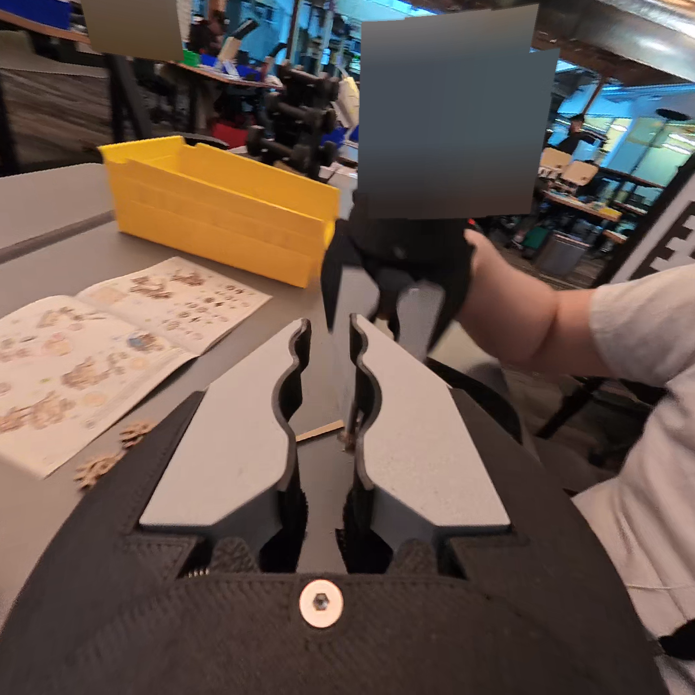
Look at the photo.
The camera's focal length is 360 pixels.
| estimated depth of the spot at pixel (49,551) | 2.3 inches |
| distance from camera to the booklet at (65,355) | 11.0 inches |
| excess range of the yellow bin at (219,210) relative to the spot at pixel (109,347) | 5.9 inches |
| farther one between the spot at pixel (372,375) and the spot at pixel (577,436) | the spot at pixel (577,436) |
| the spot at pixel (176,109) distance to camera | 150.2 inches |
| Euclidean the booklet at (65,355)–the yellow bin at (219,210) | 10.0 inches |
